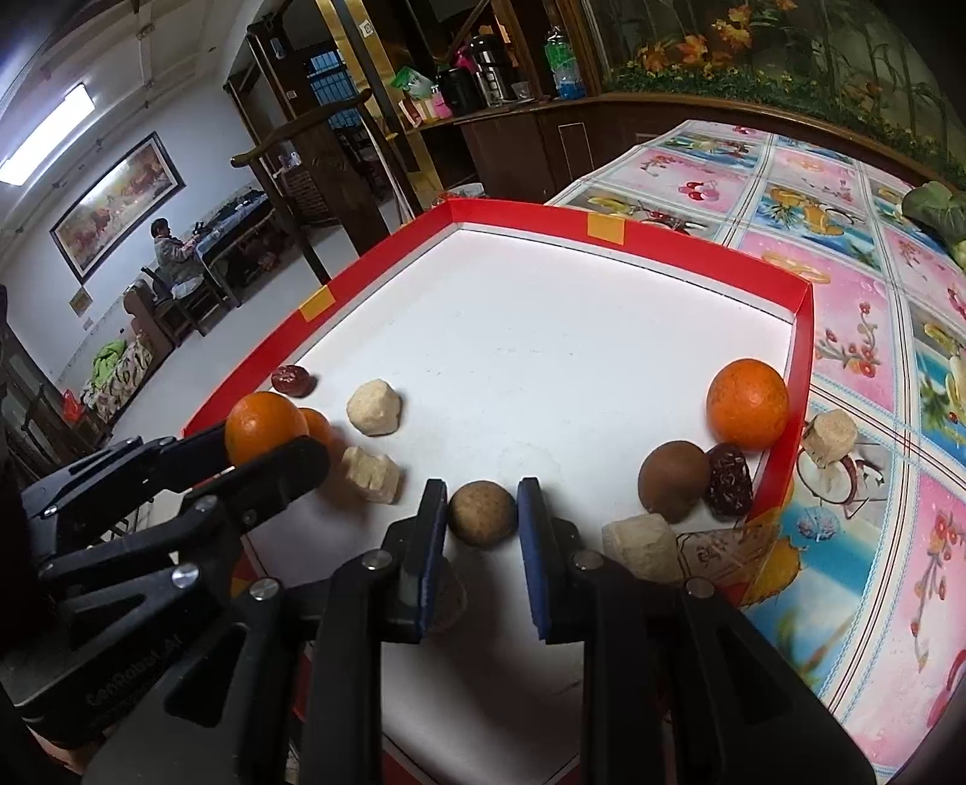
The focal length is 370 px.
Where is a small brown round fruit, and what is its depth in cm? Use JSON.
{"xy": [482, 514], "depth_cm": 11.1}
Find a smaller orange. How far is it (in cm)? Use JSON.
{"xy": [317, 426], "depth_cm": 14.7}
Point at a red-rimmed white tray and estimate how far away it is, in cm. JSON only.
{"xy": [665, 239], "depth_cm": 16.9}
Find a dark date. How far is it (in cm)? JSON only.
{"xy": [729, 480], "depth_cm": 9.6}
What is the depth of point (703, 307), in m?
0.161
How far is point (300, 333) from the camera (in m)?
0.221
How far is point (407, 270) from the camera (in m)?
0.255
